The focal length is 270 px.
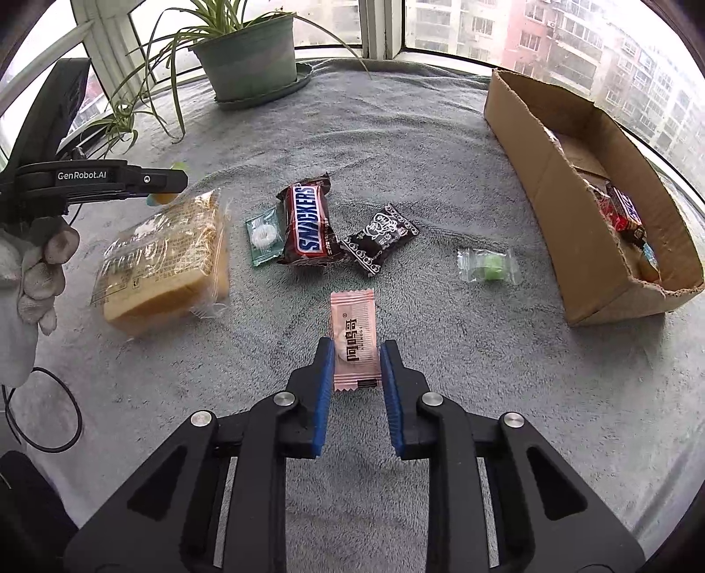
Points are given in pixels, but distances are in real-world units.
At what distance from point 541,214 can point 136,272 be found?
0.28 meters

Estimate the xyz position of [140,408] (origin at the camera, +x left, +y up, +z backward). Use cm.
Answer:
(14.3, -8.7, -12.4)

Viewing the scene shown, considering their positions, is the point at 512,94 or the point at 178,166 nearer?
the point at 512,94

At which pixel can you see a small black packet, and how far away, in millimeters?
(381,238), 158 millimeters

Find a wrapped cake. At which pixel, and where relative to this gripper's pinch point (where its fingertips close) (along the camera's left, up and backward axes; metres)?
(172, 260), offset (0.105, 0.047, -0.002)

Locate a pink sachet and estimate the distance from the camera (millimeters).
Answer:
(354,340), 119 millimeters

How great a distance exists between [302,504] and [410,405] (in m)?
0.09

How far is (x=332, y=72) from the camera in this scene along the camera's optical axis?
0.32m

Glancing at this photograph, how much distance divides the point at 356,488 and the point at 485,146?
0.28 m

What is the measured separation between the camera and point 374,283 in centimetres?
15.6

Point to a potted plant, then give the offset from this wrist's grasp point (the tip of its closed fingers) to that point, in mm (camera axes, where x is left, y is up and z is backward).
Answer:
(247, 66), offset (131, 294, -107)

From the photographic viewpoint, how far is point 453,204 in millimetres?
180

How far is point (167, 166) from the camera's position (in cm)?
24.5

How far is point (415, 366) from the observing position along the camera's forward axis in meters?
0.13

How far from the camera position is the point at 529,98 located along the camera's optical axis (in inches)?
8.12

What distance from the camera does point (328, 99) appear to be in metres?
0.27

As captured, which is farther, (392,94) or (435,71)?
(435,71)

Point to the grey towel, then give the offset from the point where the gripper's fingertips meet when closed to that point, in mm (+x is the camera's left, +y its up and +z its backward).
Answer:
(441, 146), offset (-77, 156, -86)

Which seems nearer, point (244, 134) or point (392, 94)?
point (244, 134)

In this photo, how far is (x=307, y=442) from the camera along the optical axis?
0.06m

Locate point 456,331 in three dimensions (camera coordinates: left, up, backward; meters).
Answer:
(-0.056, -0.029, -0.139)

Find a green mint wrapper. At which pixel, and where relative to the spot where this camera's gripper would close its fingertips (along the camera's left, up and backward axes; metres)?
[263, 236], offset (0.062, 0.065, -0.045)

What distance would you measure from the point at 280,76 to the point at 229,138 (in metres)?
0.12
